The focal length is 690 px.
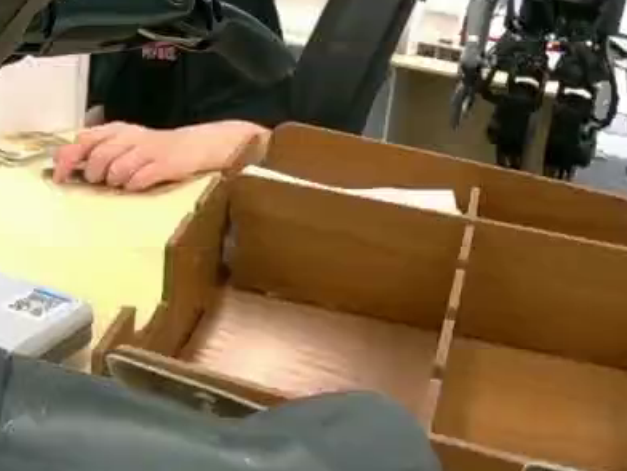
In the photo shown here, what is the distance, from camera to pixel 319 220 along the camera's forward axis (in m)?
0.319

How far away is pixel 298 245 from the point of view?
0.329m

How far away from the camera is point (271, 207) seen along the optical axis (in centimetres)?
32.2

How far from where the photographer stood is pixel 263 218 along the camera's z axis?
0.326 meters

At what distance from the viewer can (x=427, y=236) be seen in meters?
0.310

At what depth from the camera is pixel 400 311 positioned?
334mm

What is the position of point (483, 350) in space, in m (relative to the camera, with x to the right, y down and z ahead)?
(0.083, 0.055, 0.330)

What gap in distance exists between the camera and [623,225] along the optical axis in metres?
0.321

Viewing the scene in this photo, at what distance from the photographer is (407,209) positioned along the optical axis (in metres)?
0.306

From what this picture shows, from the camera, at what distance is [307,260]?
1.088ft
